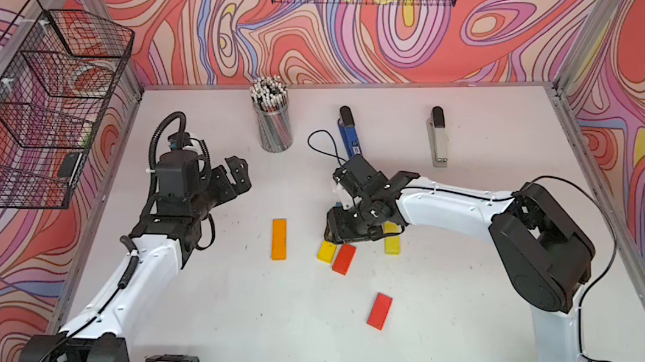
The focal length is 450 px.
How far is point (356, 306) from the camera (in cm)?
85.9
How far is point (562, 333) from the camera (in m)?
0.570
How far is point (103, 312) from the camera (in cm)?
46.4
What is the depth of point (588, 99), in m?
1.159
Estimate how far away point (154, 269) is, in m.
0.539
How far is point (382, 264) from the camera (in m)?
0.912
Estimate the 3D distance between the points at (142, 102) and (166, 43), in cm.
18.8
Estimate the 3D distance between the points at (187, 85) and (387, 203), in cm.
79.8
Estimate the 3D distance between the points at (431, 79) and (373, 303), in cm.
65.6
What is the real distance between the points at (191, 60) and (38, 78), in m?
0.438
